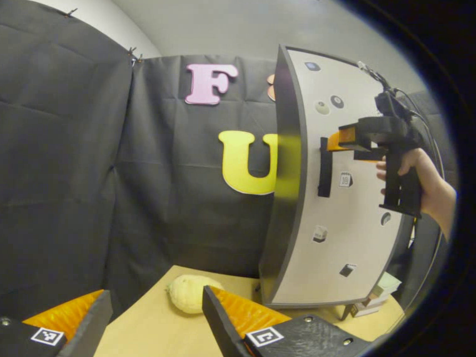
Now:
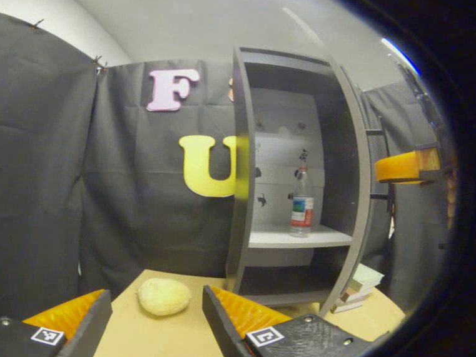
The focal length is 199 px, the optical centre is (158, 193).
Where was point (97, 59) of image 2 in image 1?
[131, 50]
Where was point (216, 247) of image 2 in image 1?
[250, 246]
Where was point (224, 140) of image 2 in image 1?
[264, 137]
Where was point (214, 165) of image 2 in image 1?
[253, 162]
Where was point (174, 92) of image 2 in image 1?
[213, 87]
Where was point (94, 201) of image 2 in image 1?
[127, 192]
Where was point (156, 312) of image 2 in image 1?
[188, 309]
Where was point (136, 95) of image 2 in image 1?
[173, 87]
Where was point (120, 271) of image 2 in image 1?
[148, 267]
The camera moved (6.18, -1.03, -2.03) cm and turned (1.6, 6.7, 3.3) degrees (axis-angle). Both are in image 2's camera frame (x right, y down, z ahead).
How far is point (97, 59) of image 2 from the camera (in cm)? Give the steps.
Match in image 1: (131, 50)
Lens distortion: too large to triangulate
Depth by eye ≈ 105.6 cm
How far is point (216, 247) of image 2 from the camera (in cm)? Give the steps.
Match in image 1: (250, 246)
Lens distortion: too large to triangulate
Depth by eye ≈ 86.4 cm
